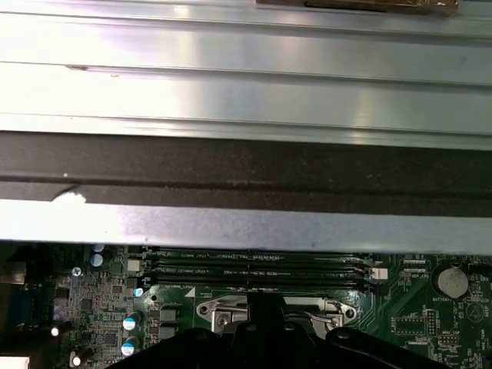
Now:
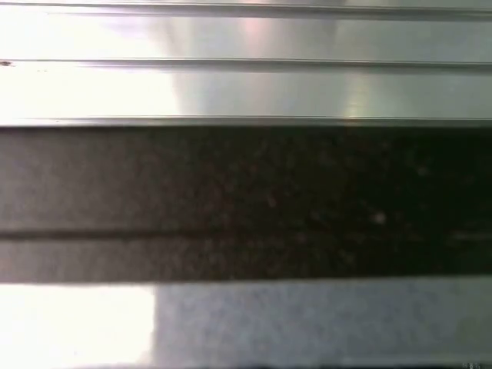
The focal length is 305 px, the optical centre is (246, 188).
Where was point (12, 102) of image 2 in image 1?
[90, 102]
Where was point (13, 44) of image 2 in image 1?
[93, 53]
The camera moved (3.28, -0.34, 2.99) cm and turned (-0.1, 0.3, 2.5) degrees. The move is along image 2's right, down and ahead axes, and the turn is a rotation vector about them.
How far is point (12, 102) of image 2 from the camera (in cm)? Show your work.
In image 1: (90, 102)
Lens distortion: small
Without the rotation = (90, 102) rotated by (0.1, -0.3, -2.5) degrees = (84, 108)
Shift in x = 84 - 12 = 72 px
Pixels from centre = 84 - 246 = -162 px
Depth = (focal length * move right - pixels from centre * move ahead) / shift = (305 * 3.28 - (-162) * 2.99) / 72 = (1000.4 - (-484.38)) / 72 = 1484.78 / 72 = 20.6 cm
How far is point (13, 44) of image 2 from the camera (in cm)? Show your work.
In image 1: (93, 53)
Lens distortion: small
Without the rotation = (93, 53) rotated by (0.1, -0.3, -2.5) degrees = (85, 59)
Shift in x = 85 - 13 = 72 px
Pixels from centre = 85 - 246 = -161 px
Depth = (focal length * move right - pixels from centre * move ahead) / shift = (305 * 3.28 - (-161) * 2.99) / 72 = (1000.4 - (-481.39)) / 72 = 1481.79 / 72 = 20.6 cm
